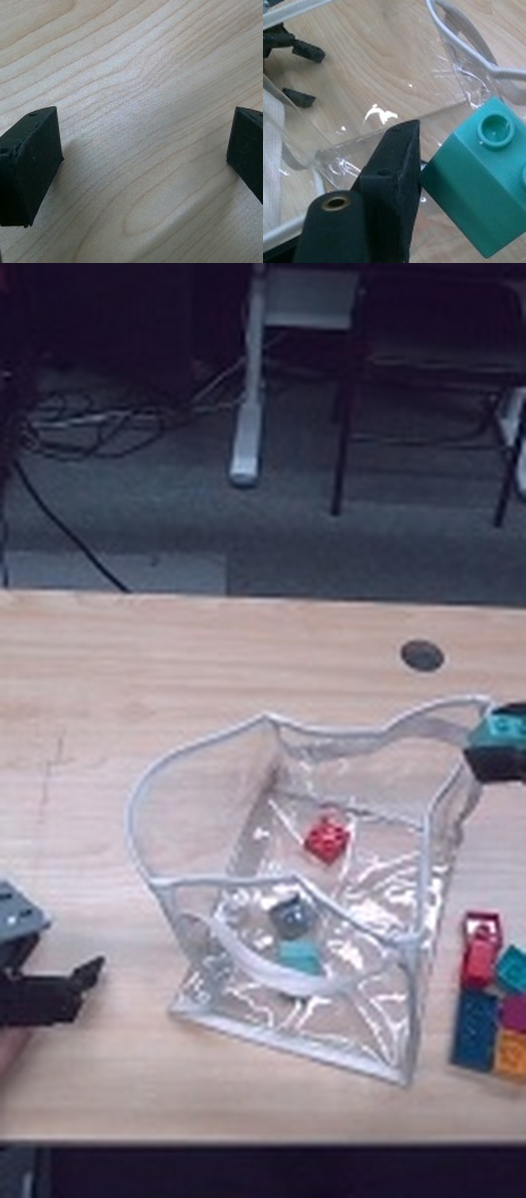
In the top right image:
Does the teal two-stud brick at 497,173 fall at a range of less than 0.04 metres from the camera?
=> no
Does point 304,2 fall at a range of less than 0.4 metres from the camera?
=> yes
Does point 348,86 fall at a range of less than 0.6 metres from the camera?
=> yes
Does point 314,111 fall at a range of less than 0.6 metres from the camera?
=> yes
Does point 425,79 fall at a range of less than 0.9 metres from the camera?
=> yes
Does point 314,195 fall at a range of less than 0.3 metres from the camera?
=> no
